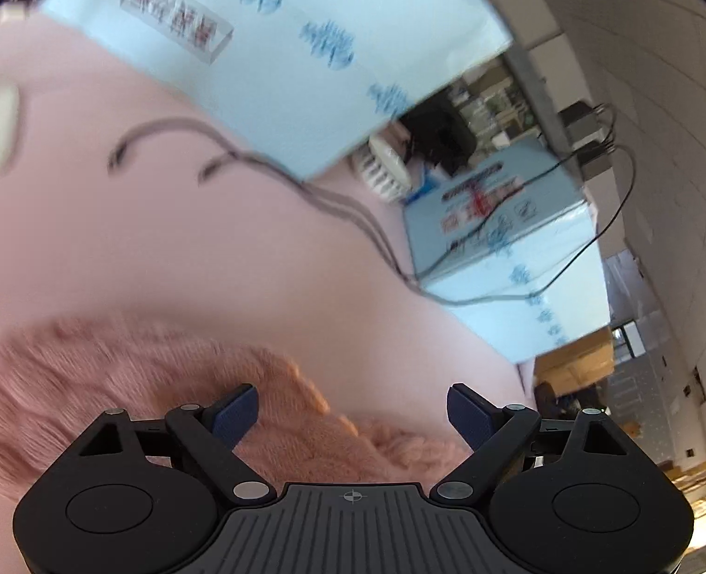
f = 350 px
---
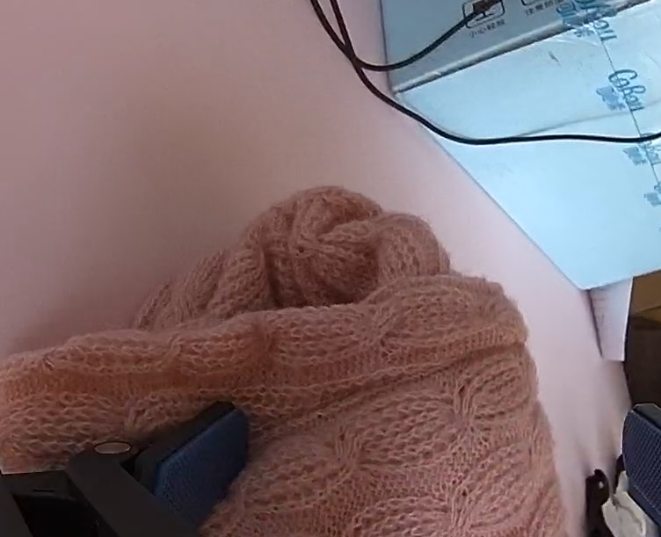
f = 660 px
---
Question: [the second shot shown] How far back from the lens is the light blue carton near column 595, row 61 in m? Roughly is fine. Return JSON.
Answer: {"result_m": 0.37}

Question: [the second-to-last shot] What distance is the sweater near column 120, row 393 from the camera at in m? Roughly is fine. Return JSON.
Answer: {"result_m": 0.13}

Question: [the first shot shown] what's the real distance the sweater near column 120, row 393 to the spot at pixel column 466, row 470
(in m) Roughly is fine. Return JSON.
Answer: {"result_m": 0.15}

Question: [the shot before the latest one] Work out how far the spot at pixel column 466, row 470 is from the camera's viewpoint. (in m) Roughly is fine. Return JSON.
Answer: {"result_m": 0.06}

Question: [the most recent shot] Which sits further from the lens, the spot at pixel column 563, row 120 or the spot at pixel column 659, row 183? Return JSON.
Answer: {"result": "spot at pixel column 659, row 183"}

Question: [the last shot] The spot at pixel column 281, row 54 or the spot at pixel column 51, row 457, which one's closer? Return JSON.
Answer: {"result": "spot at pixel column 51, row 457"}

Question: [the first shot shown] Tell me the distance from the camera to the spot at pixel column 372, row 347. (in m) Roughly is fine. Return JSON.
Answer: {"result_m": 0.34}

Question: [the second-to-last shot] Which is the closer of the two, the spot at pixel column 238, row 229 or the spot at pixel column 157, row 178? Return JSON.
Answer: {"result": "spot at pixel column 157, row 178"}

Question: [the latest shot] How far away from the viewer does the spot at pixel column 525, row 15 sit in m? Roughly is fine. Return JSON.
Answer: {"result_m": 0.36}

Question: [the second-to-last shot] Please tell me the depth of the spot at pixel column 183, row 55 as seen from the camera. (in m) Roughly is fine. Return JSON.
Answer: {"result_m": 0.24}

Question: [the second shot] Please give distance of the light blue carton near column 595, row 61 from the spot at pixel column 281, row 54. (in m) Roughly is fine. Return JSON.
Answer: {"result_m": 0.20}

